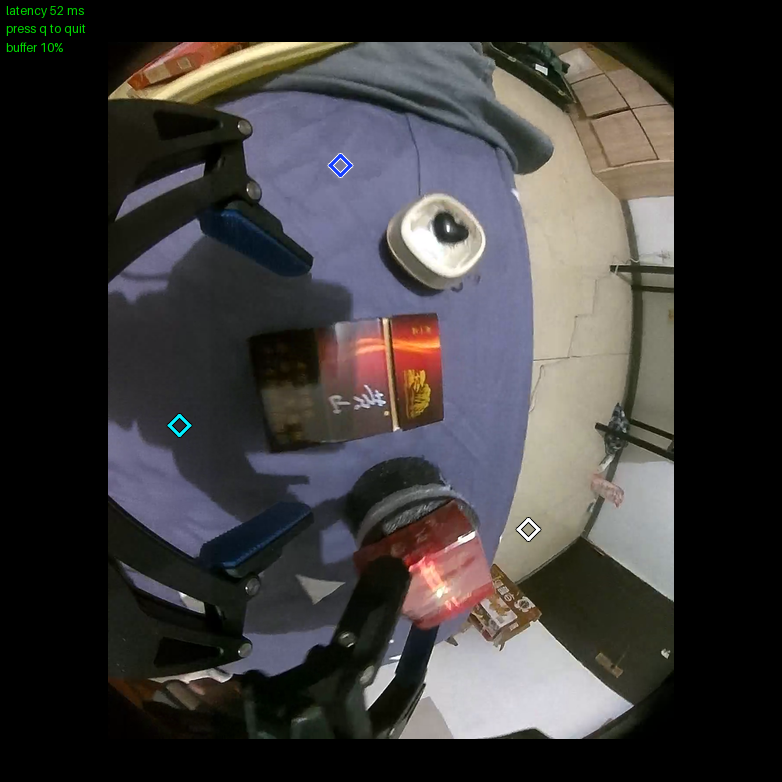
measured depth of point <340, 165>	13 cm.
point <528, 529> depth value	111 cm.
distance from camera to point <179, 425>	14 cm.
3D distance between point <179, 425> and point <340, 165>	20 cm.
